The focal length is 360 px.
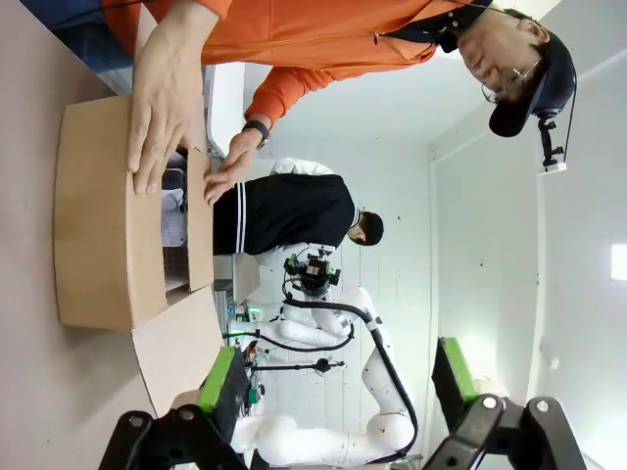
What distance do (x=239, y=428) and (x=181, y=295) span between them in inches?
21.43

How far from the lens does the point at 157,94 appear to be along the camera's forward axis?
0.982 feet

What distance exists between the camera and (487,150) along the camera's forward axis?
2.247 metres

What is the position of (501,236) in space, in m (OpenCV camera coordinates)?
(1.296, -0.027, 2.224)

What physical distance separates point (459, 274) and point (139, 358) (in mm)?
2842

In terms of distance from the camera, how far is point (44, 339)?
285mm

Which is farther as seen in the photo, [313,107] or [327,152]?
[327,152]

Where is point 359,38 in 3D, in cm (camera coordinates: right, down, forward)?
(7.5, -33.0, 51.5)

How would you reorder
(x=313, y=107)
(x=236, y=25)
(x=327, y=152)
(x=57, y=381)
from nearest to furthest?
(x=57, y=381)
(x=236, y=25)
(x=313, y=107)
(x=327, y=152)

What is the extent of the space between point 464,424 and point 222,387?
7.4cm

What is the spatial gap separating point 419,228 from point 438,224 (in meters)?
0.177

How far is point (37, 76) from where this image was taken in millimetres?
257

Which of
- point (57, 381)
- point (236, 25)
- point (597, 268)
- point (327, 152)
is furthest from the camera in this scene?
point (327, 152)

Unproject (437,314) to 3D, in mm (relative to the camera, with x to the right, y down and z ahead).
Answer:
(1186, 712, 3212)

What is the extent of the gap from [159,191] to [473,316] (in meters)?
2.745

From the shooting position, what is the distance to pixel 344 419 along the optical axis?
3.157 metres

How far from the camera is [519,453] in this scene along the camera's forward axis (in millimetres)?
79

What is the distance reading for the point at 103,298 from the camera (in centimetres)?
31.6

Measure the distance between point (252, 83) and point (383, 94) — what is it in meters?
0.838

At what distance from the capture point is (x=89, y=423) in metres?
0.340

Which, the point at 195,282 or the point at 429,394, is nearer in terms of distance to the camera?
the point at 195,282

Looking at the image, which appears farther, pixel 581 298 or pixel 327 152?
pixel 327 152

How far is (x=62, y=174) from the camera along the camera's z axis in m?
0.313
